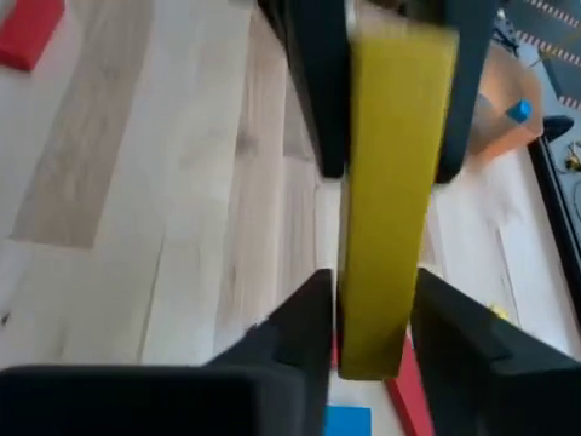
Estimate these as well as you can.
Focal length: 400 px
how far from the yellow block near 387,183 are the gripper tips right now Looks like 4.8cm.
